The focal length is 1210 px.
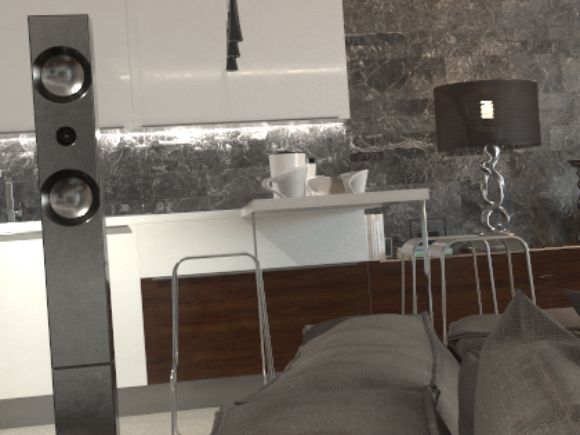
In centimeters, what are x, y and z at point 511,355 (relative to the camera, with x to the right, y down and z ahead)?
(19, 12, 103)

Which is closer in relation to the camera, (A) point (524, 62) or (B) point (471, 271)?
(B) point (471, 271)

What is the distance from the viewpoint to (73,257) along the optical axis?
6.91ft

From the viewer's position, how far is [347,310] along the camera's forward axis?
6397 millimetres

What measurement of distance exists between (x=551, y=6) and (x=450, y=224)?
1464 mm

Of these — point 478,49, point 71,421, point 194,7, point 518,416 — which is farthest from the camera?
point 478,49

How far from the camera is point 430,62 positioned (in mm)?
7149

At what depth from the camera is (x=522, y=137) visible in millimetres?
6576

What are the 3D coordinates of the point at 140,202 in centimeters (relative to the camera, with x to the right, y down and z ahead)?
(-81, -9, 702)

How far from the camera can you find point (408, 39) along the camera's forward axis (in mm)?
7141

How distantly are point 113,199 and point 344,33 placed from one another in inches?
62.8

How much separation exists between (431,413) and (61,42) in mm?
1038

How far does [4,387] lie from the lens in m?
6.29

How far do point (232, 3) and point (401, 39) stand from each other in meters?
2.30

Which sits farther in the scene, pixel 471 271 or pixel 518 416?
pixel 471 271

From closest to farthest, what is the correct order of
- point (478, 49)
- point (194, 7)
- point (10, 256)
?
point (10, 256) → point (194, 7) → point (478, 49)

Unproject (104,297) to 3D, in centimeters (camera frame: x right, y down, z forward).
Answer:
(-30, 13, 211)

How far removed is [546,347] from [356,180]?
3971mm

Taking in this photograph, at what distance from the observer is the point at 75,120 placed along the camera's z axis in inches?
83.1

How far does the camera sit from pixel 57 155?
2.11m

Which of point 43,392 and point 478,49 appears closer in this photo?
point 43,392

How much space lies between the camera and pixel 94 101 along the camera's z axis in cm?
212

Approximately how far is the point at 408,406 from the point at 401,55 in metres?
5.90
